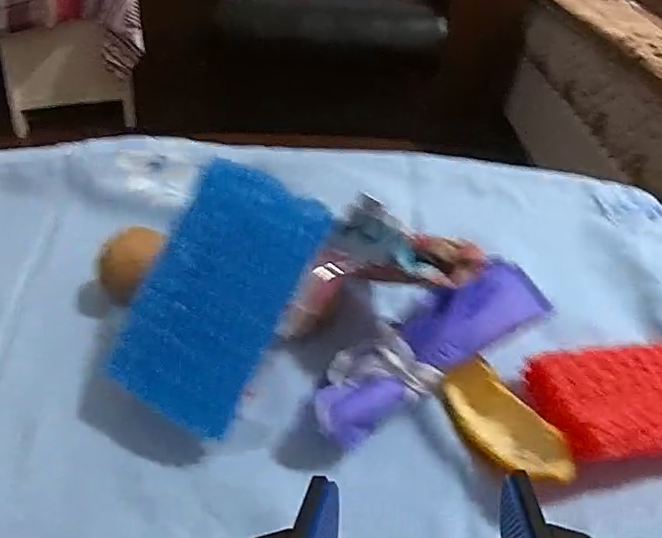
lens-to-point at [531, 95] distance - 1163 millimeters
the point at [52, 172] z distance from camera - 305 millimeters
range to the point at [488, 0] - 1119 millimeters
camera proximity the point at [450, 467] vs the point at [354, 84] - The point at [450, 467]
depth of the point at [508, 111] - 1305 millimeters
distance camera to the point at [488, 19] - 1146 millimeters
